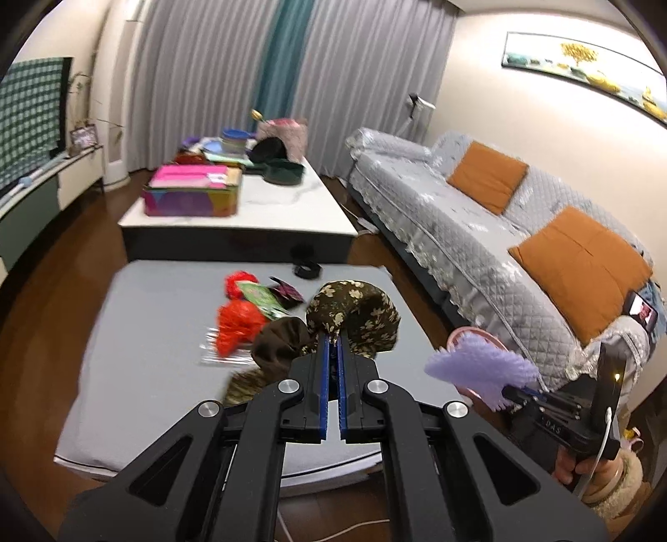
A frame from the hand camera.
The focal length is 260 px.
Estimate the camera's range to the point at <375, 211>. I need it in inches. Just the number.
60.9

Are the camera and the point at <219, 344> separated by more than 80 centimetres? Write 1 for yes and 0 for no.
0

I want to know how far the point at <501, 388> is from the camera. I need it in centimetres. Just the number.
23.8

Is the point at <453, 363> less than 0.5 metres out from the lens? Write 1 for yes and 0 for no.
1

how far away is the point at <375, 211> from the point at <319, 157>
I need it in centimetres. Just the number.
109.3

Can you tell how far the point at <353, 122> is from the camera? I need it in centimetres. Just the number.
211.6

